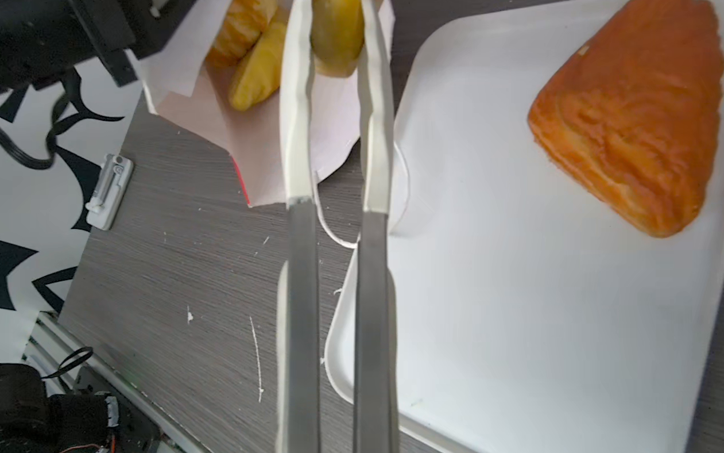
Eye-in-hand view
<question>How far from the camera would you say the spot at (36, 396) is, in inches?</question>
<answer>13.5 inches.</answer>
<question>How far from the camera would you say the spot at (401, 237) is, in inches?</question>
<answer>12.4 inches.</answer>
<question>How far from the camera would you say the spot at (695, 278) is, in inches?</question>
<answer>8.7 inches.</answer>
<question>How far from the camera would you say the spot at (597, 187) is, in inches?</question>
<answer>9.6 inches.</answer>
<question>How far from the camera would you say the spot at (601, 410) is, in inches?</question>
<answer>8.6 inches.</answer>
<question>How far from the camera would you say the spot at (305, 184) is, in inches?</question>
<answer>3.6 inches.</answer>
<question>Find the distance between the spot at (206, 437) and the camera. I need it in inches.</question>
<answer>13.9 inches.</answer>
